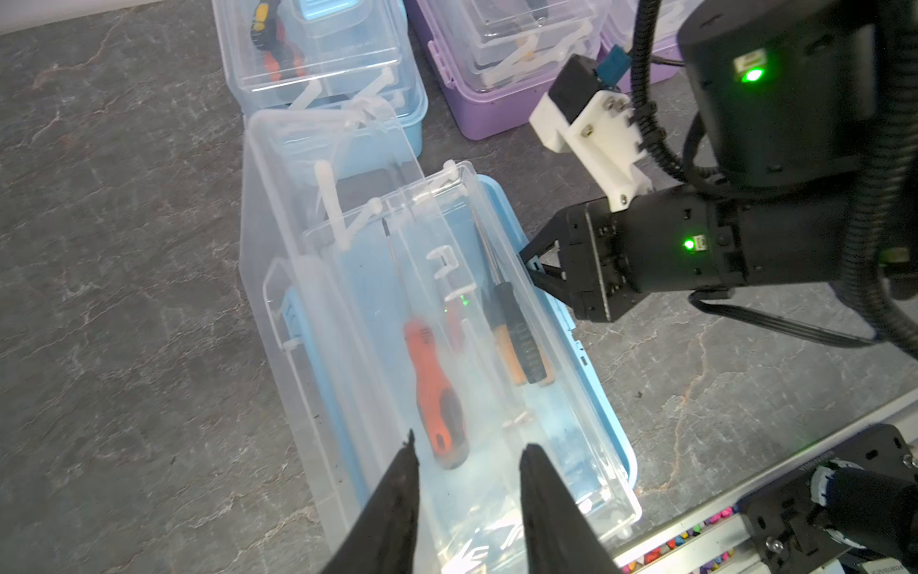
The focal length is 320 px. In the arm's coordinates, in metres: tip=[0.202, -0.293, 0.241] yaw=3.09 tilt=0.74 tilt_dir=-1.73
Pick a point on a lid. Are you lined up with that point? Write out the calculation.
Lid: pixel (282, 42)
Going straight down, the gripper lands at: (437, 404)
Gap right in the image ≈ -0.156 m
Gap up in the image ≈ 0.313 m
Image right, in the arm's axes = (cos(yaw), sin(yaw)) = (cos(3.09), sin(3.09)) = (-0.999, 0.052)
Image up, in the arm's axes = (-sin(yaw), cos(yaw)) = (-0.052, -0.999)
Move = gap right × image right + gap up × image up = -0.156 × (-0.999, 0.052) + 0.313 × (-0.052, -0.999) = (0.140, -0.321) m
New position = tip + move = (0.202, -0.293) + (0.140, -0.321) = (0.342, -0.614) m
Distance to move = √(0.140² + (-0.321)²) = 0.350 m
Lined up (within 0.02 m)? 0.350 ≥ 0.02, so no
